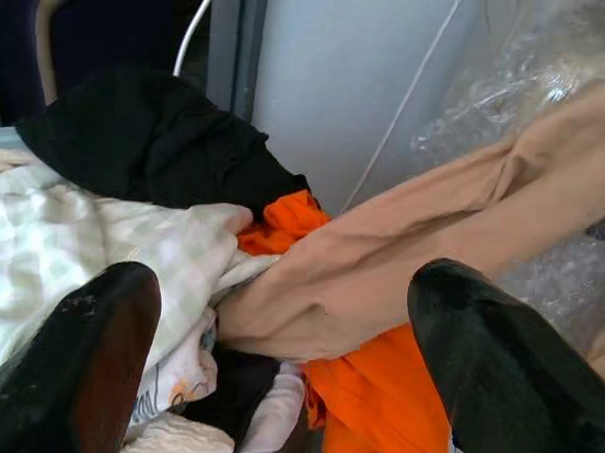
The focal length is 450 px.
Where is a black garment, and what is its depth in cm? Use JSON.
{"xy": [135, 136], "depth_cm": 37.6}
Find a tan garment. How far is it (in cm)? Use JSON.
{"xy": [491, 208], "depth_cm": 22.1}
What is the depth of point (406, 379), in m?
0.30
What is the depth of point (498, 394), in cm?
6.8
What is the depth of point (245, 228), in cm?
36.0
